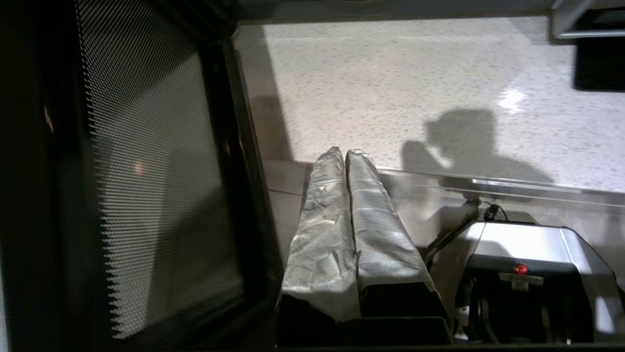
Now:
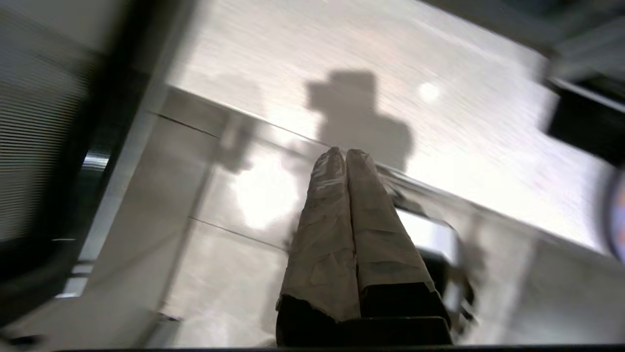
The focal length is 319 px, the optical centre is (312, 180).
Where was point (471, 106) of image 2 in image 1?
[480, 90]
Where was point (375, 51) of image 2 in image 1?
[371, 75]
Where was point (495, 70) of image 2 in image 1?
[495, 49]
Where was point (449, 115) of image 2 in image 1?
[460, 106]
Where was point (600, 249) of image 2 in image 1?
out of view
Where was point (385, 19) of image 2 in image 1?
[373, 46]
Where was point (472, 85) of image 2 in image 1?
[475, 71]
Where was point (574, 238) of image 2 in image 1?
out of view
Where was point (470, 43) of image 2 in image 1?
[460, 35]
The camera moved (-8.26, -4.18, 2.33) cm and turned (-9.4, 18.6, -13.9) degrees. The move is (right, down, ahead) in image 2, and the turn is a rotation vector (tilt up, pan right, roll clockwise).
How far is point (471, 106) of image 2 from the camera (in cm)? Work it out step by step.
Match in image 1: (480, 90)
Lens distortion: small
With the camera's turn undone = (480, 90) rotated by (9.4, -18.6, 13.9) degrees = (390, 74)
Shift in x = 390 - 471 = -81 px
Pixels from centre = 390 - 312 = 78 px
Depth = (focal length · move right - pixels from centre · move ahead) / shift = (319 · (-8.26) - 78 · 2.33) / (-81) = (-2634.94 - 181.74) / (-81) = -2816.68 / (-81) = 34.8 cm
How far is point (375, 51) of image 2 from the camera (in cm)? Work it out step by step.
Match in image 1: (371, 75)
Lens distortion: small
With the camera's turn undone = (371, 75) rotated by (9.4, -18.6, 13.9) degrees = (299, 22)
Shift in x = 299 - 375 = -76 px
Pixels from centre = 299 - 312 = -13 px
Depth = (focal length · move right - pixels from centre · move ahead) / shift = (319 · (-8.26) - (-13) · 2.33) / (-76) = (-2634.94 - (-30.29)) / (-76) = -2604.65 / (-76) = 34.3 cm
